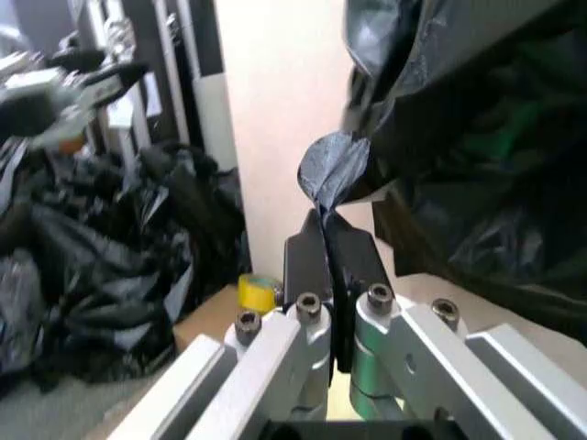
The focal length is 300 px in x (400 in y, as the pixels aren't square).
The vector from the surface at (128, 18) to the surface at (20, 227) has a length of 22.4 in.
The surface at (262, 267) is at a depth of 34.2 in.
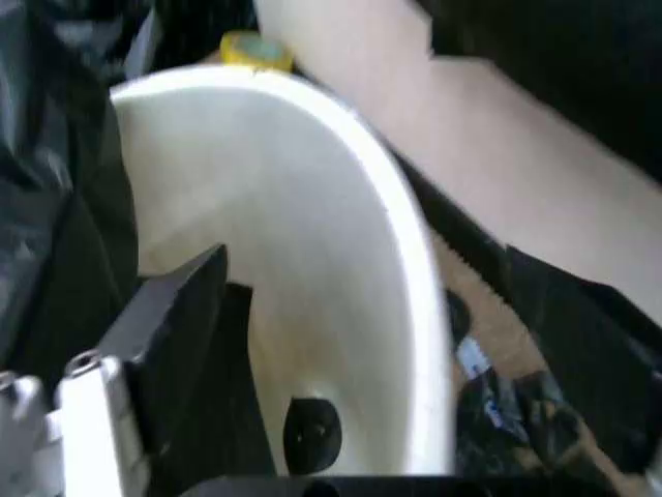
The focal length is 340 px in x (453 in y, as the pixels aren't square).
The vector from the surface at (551, 134) to the surface at (374, 42) has a length of 8.5 in.
The surface at (374, 42) is at a depth of 15.8 in.
